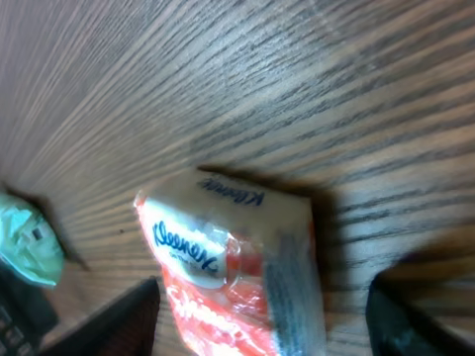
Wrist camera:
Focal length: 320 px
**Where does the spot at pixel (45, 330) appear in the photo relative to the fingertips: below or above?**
below

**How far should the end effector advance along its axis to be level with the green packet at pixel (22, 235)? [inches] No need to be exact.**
5 in

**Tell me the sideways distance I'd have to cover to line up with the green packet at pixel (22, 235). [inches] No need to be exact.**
8 in left

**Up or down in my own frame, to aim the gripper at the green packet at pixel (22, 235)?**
down

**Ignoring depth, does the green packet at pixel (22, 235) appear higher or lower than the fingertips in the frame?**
higher

